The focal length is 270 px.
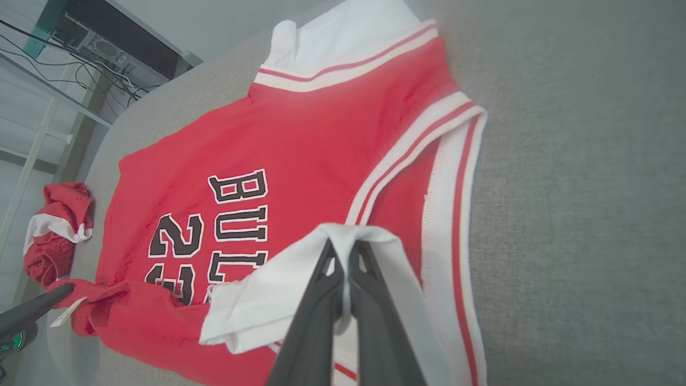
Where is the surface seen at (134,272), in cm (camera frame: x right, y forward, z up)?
(-21.2, 26.7, -8.1)

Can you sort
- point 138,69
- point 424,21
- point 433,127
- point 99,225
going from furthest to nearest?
point 138,69 > point 99,225 > point 424,21 > point 433,127

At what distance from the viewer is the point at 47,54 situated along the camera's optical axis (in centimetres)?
143.4

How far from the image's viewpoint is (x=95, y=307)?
0.269 metres

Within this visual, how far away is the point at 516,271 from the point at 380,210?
0.068 meters

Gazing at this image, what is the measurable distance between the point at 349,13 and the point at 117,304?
334 millimetres

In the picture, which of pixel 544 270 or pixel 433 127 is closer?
pixel 544 270

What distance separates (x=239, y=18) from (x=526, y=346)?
77.1 centimetres

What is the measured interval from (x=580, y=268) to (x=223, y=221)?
22.1 centimetres

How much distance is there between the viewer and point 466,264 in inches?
4.77

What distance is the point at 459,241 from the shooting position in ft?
0.412

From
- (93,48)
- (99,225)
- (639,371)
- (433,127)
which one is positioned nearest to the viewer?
(639,371)

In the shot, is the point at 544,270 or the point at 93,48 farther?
the point at 93,48

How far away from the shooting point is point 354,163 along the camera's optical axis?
166 millimetres

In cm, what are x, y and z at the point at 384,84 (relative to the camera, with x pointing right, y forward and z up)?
(2.4, 16.7, 6.4)

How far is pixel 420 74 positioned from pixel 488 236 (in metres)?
0.093

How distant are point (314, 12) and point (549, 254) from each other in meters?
0.281

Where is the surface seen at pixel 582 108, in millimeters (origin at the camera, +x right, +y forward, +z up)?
(108, 121, 38)

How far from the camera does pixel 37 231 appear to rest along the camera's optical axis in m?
0.398

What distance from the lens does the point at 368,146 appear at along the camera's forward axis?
0.163 meters

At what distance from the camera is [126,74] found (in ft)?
3.756

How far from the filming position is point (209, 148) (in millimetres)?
258

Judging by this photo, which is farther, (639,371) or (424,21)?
(424,21)
